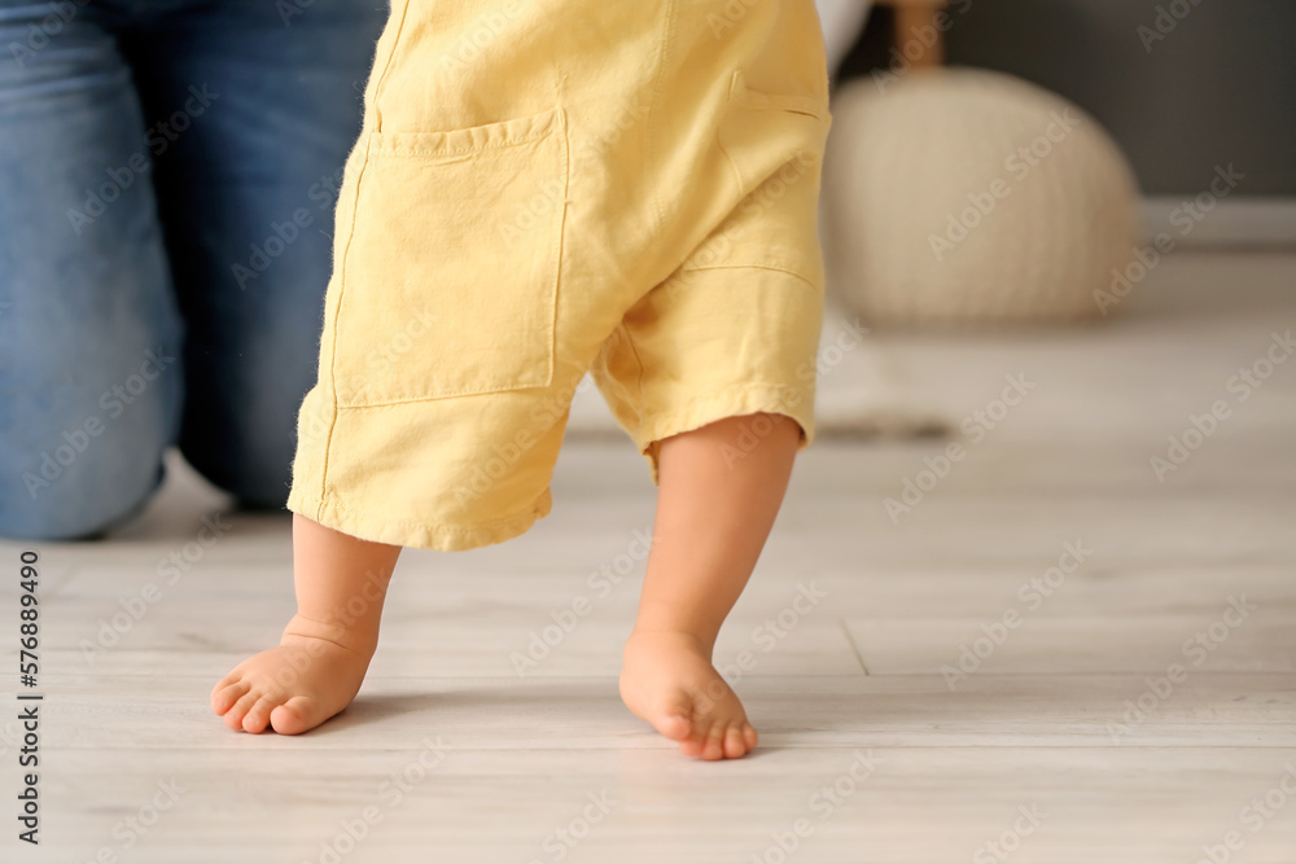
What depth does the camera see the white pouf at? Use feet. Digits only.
8.7
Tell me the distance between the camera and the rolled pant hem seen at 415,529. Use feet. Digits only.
3.7
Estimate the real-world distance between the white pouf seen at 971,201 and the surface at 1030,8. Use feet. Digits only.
3.5
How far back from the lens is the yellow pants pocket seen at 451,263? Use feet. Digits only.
3.8
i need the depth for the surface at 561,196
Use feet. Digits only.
3.8
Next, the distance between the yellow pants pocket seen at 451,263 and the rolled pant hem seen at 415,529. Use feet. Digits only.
0.5
